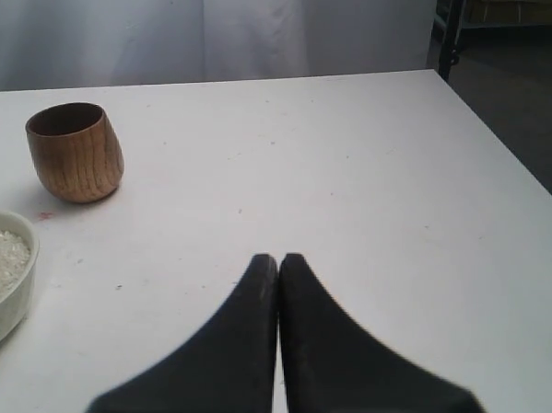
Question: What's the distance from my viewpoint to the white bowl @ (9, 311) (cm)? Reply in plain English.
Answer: It's about 30.5 cm away.

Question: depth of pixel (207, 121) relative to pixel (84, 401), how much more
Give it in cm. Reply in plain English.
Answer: By about 28.5 cm.

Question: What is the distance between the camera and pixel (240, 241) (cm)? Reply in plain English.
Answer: That's 40.6 cm.

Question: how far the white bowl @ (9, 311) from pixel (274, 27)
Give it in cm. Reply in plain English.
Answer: Around 69.5 cm, point to point.

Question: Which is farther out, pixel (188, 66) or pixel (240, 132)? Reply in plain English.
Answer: It's pixel (188, 66).

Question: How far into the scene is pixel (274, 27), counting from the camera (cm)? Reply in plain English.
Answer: I'd estimate 84.2 cm.

